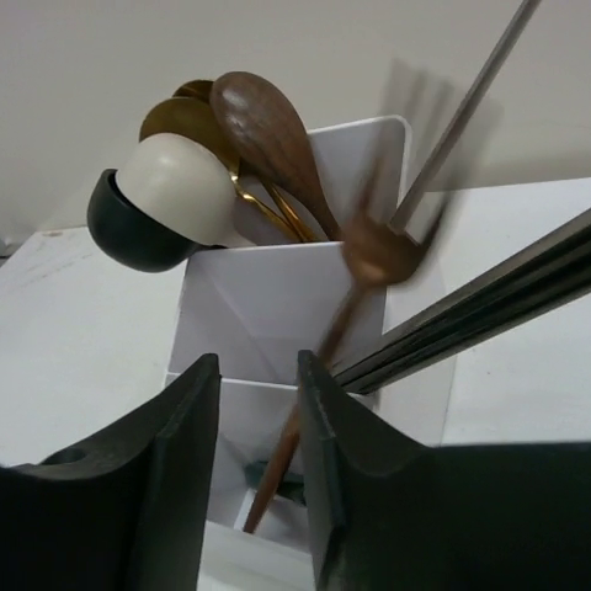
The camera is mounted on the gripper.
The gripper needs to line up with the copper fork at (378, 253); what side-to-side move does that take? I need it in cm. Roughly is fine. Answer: 4 right
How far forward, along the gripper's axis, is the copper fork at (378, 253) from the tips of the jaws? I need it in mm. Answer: 35
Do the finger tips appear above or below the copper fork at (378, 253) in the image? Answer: below
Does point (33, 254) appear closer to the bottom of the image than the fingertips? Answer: no
